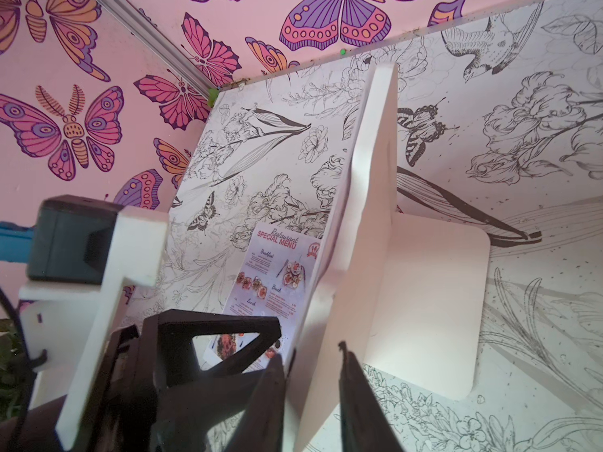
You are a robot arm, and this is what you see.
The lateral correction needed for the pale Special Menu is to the left.
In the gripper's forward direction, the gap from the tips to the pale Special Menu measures 25.8 centimetres.
